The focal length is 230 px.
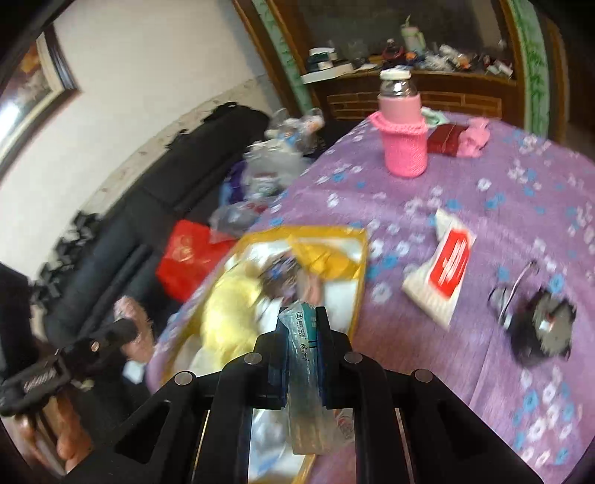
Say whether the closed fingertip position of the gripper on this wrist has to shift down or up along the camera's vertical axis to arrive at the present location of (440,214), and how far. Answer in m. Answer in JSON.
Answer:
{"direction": "up", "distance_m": 0.083}

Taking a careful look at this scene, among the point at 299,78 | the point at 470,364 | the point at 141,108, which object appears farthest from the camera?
the point at 299,78

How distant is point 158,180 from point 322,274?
1.08 meters

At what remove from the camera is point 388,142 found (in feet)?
1.07

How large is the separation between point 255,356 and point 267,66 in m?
1.72

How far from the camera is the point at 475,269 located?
0.698 ft

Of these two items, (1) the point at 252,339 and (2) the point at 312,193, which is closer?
(1) the point at 252,339

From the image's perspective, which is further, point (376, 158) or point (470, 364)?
point (376, 158)

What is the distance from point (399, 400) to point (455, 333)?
16.7cm

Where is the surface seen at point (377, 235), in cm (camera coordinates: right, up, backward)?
(10.3, 2.5, -29.6)

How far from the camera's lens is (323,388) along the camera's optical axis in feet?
0.24

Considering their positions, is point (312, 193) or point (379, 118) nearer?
point (379, 118)

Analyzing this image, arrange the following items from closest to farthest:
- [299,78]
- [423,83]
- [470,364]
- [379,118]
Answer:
[470,364], [379,118], [423,83], [299,78]

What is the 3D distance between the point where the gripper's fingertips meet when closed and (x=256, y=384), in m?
0.06

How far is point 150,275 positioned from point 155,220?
0.26m

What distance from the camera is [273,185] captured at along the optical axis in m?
1.00

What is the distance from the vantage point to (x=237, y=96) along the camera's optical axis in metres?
1.31

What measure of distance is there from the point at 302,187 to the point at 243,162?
849 millimetres

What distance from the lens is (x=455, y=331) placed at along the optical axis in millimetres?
184

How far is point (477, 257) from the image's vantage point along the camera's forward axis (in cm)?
21.9

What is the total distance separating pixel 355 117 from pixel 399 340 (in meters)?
1.32

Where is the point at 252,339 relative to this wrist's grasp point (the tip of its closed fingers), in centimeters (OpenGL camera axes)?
(-4.0, -3.1, -4.3)

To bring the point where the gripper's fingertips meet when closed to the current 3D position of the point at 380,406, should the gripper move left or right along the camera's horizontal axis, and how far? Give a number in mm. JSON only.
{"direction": "right", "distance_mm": 24}

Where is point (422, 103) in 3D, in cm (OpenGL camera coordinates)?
(59.9, 74.8, -83.1)

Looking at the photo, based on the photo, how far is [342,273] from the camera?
24.0 cm

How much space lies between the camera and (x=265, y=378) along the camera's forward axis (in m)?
0.08

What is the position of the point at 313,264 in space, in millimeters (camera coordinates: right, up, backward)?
(13, -10, -229)
